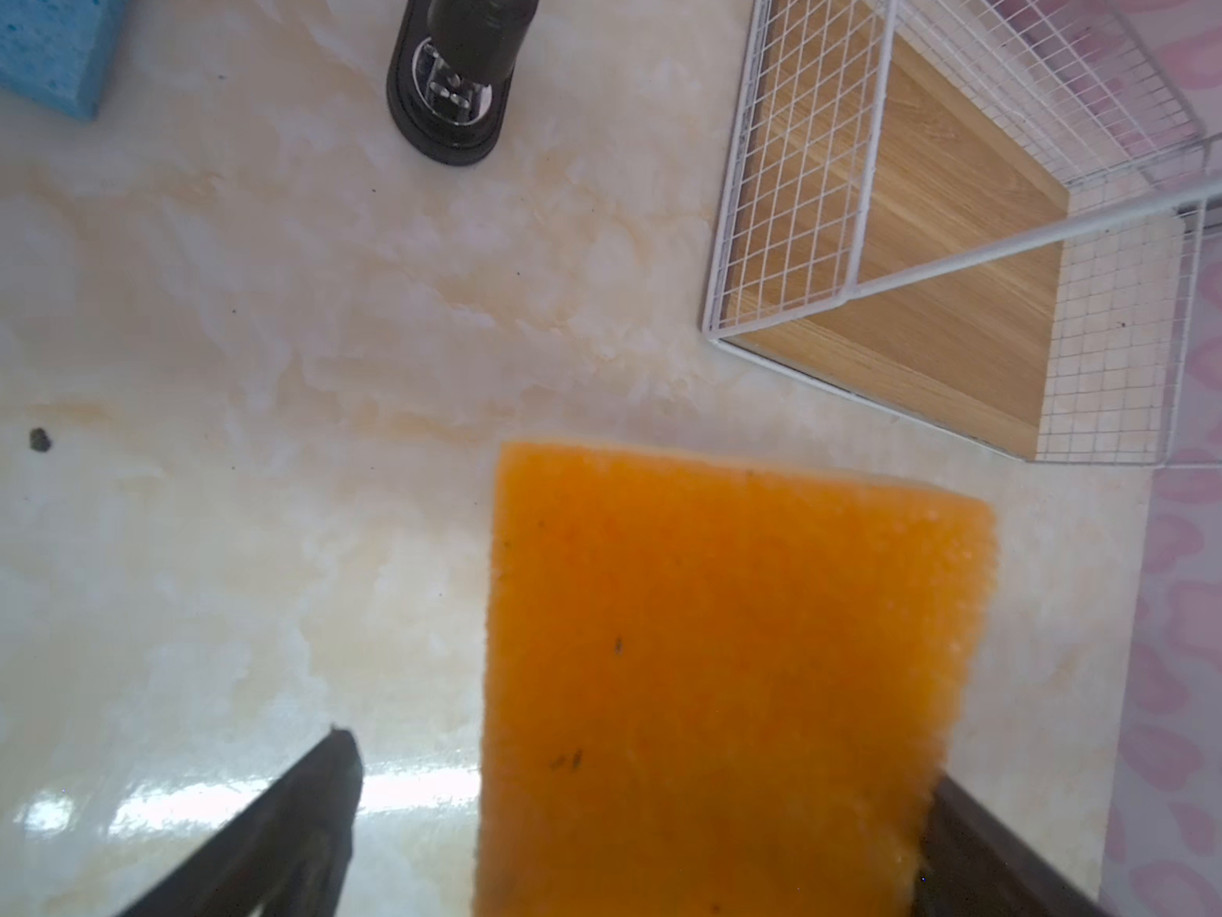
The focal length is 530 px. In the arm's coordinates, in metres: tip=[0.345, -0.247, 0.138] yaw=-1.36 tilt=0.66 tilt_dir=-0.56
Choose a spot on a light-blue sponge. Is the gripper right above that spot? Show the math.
Light-blue sponge: pixel (33, 40)
Spot straight below the gripper: (446, 596)
Error right in the picture ≈ -0.109 m
Error up in the picture ≈ 0.156 m
Picture right, in the arm's axes = (cos(yaw), sin(yaw)) = (cos(-1.36), sin(-1.36)) = (0.209, -0.978)
Picture up, in the arm's axes = (-sin(yaw), cos(yaw)) = (0.978, 0.209)
Move = error right × picture right + error up × picture up = -0.109 × (0.209, -0.978) + 0.156 × (0.978, 0.209) = (0.130, 0.139) m
New position = tip + move = (0.345, -0.247) + (0.130, 0.139) = (0.475, -0.108) m
Length of the move = √(0.130² + 0.139²) = 0.190 m
Lined up (within 0.02 m)? 0.190 ≥ 0.02, so no
